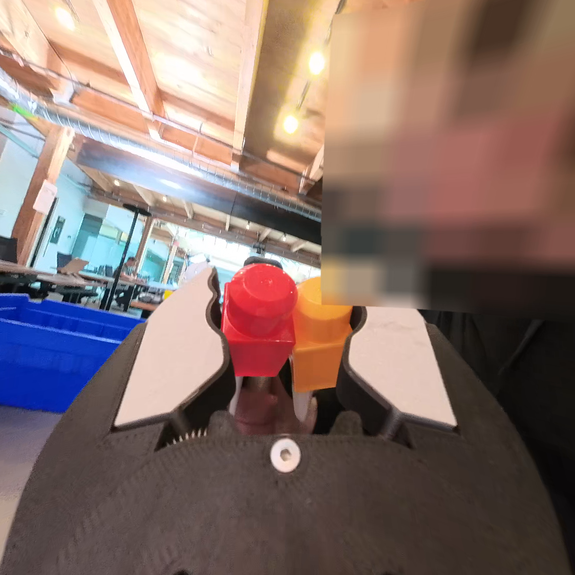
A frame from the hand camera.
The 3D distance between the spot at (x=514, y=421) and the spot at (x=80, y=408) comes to thirty-one centimetres.
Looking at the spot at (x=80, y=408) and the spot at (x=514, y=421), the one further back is the spot at (x=514, y=421).
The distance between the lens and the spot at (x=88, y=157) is three hundred eighty-two centimetres.
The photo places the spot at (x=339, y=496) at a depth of four centimetres.
